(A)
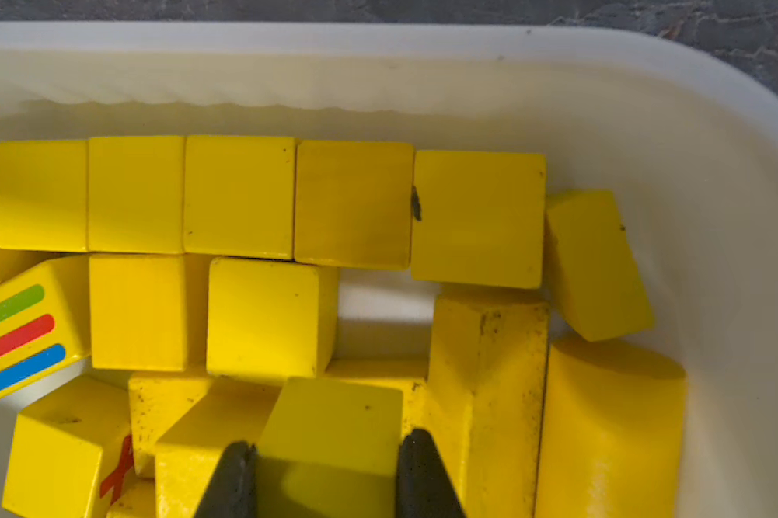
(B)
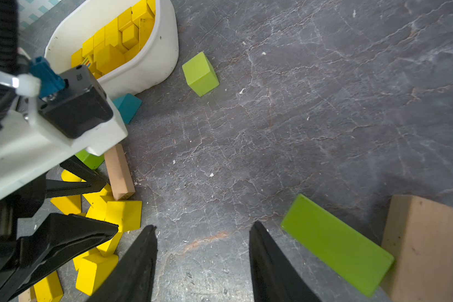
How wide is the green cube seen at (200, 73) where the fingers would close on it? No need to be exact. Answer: 33 mm
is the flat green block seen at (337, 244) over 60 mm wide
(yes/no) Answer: no
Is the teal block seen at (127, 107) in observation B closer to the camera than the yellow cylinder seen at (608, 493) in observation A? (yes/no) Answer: no
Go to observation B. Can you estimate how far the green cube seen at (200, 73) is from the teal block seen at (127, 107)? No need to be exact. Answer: 123 mm
